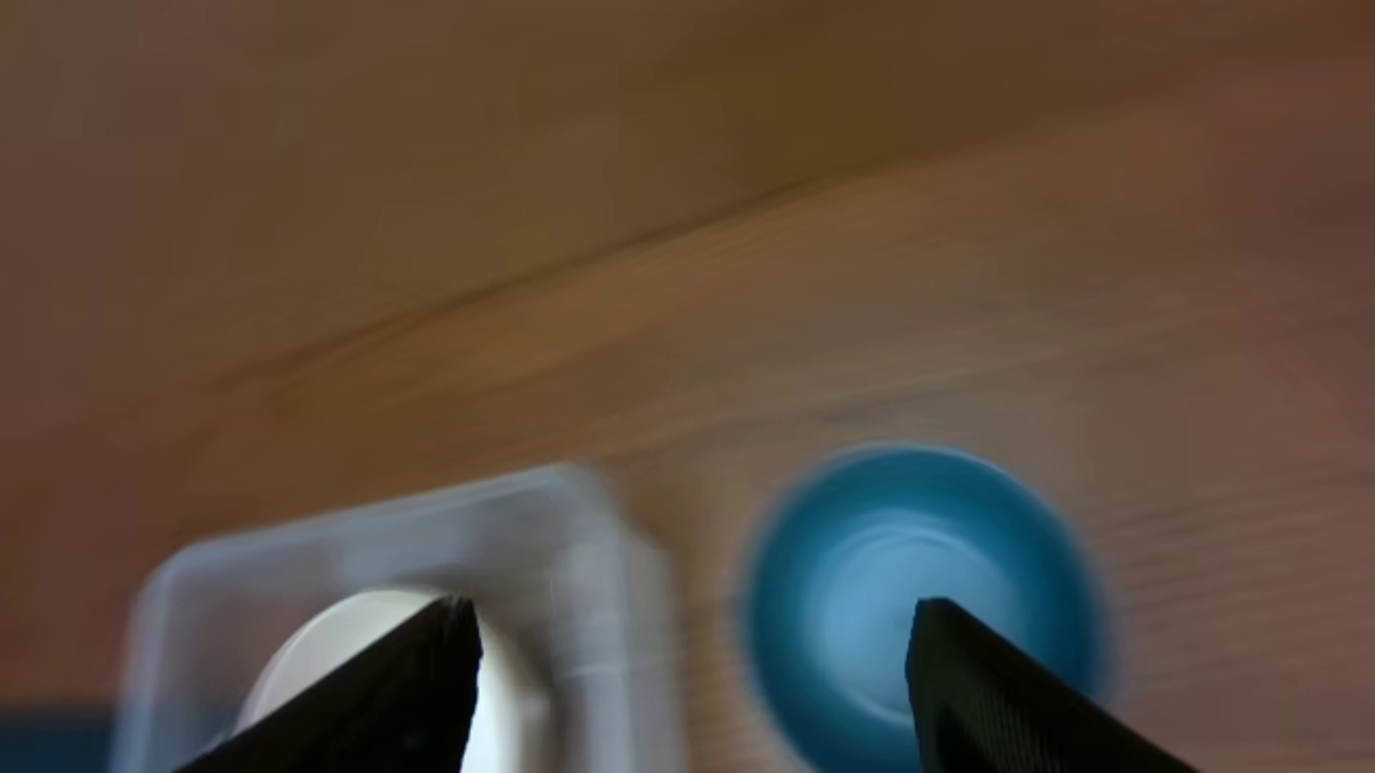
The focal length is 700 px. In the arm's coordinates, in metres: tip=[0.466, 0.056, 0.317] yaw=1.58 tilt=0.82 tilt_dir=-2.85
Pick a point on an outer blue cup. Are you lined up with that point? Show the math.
Outer blue cup: at (909, 524)
Spot straight below the gripper: (853, 641)
Gap right in the picture ≈ 0.037 m
Gap up in the picture ≈ 0.064 m
Picture right, in the arm's axes = (cos(yaw), sin(yaw)) = (cos(1.58), sin(1.58)) = (-0.009, 1.000)
Picture up, in the arm's axes = (-sin(yaw), cos(yaw)) = (-1.000, -0.009)
Move = gap right × picture right + gap up × picture up = 0.037 × (-0.009, 1.000) + 0.064 × (-1.000, -0.009) = (-0.064, 0.036) m
Target = tip + move = (0.466, 0.056) + (-0.064, 0.036) = (0.402, 0.092) m
Distance to move = √((-0.064)² + 0.036²) = 0.073 m
Lined up (within 0.02 m)? 0.073 ≥ 0.02, so no
